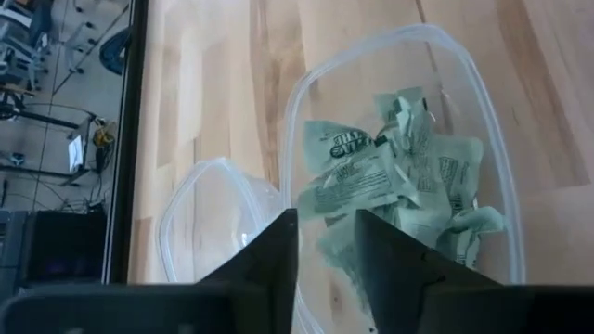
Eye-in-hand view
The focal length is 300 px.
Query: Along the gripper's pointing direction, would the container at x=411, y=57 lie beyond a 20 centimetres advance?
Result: no
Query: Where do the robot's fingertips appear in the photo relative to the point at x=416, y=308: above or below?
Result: above
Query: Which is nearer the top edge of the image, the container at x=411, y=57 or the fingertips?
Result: the container at x=411, y=57
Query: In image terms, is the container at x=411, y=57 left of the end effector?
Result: no
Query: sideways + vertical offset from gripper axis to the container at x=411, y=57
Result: 5.6 centimetres to the right / 5.8 centimetres up
